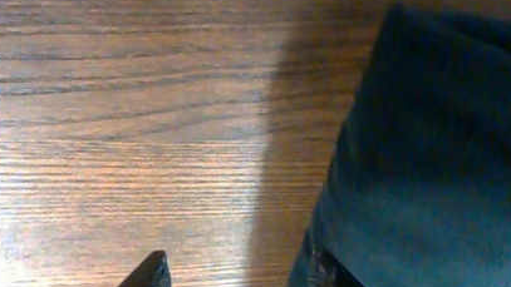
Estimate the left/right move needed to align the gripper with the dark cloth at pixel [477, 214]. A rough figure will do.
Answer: 6 centimeters to the right
